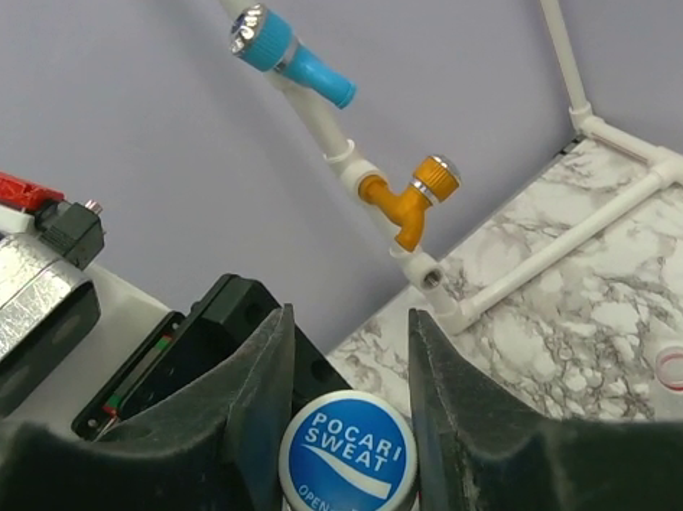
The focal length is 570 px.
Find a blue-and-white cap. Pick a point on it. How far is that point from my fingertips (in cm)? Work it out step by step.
Where the fingertips would meet: at (357, 323), depth: about 14.9 cm
Blue-and-white cap: at (348, 453), depth: about 11.2 cm
Forward = object depth - fingertip depth = 11.2 - 14.9 = -3.7 cm
Right of the fingertips: about 0.0 cm
Down from the fingertips: about 2.1 cm
Straight-line distance = sqrt(forward^2 + right^2 + down^2) = sqrt((-3.7)^2 + 0.0^2 + 2.1^2) = 4.3 cm
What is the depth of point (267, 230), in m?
0.739
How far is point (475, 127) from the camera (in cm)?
83.5
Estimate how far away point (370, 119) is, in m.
0.745
